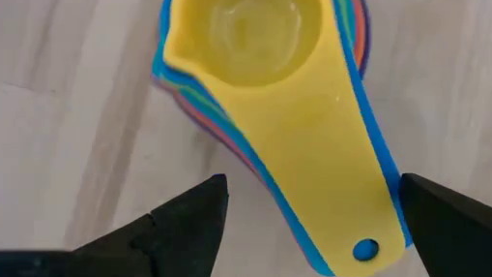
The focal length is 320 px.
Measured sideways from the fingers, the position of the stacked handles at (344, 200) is 1.0 cm right.
